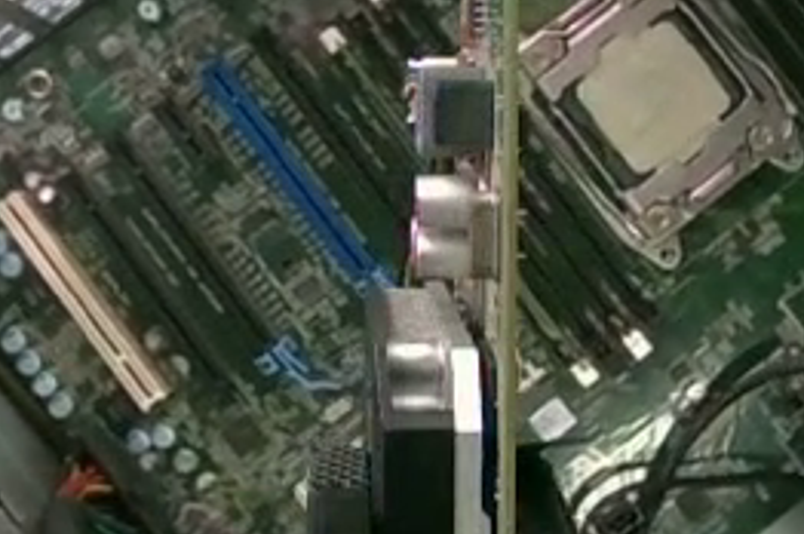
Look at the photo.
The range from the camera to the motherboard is 41.6 centimetres.
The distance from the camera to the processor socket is 41.8 centimetres.
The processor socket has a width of 7.6 centimetres.
